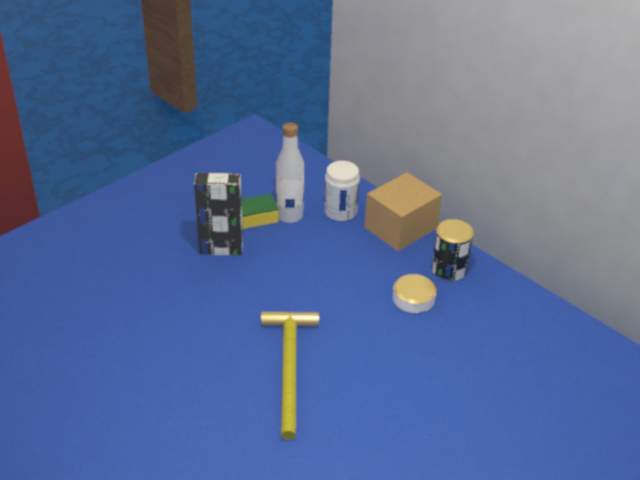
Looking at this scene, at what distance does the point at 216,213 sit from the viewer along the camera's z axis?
1896 mm

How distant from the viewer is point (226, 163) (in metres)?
2.225

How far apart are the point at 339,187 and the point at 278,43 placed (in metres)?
2.558

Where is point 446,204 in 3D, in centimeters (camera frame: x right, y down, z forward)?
(33.3, -9.3, 245.0)

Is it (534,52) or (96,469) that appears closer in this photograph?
(96,469)

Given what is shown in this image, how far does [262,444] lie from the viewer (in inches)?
62.69

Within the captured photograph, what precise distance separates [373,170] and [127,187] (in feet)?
2.483

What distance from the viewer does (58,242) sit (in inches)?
78.20

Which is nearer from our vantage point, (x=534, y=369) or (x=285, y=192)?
(x=534, y=369)

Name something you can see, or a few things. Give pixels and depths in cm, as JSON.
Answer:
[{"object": "sponge", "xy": [259, 211], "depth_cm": 202.2}, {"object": "can", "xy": [414, 293], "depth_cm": 184.1}]

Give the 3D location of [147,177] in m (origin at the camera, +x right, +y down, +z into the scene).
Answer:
(-0.403, -0.146, 2.174)

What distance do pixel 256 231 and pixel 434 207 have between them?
0.389 metres

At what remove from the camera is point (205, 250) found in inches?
77.16

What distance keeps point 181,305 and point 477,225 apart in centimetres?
89.1

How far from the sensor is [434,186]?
2453 mm

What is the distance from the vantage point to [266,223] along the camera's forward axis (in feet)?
6.717

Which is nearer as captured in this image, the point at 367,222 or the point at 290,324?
the point at 290,324

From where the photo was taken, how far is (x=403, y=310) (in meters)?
1.847
